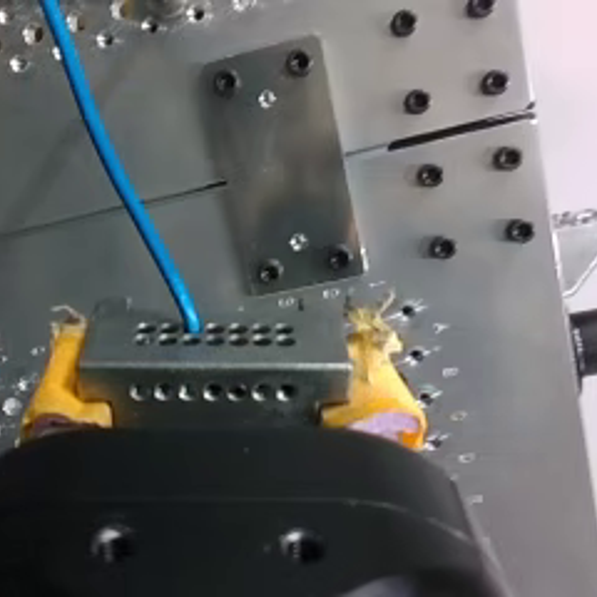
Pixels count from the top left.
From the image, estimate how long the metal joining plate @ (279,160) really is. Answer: In the real world, the longest dimension of the metal joining plate @ (279,160) is about 10.3 cm.
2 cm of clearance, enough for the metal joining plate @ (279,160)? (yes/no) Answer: No.
